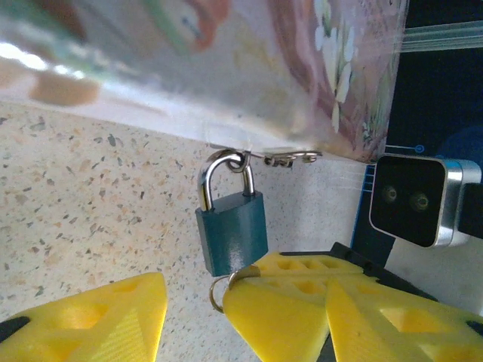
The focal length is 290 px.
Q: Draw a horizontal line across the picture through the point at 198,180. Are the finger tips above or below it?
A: Below.
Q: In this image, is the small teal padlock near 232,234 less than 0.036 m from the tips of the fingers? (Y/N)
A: Y.
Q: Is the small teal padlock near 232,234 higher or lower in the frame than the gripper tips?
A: Higher.
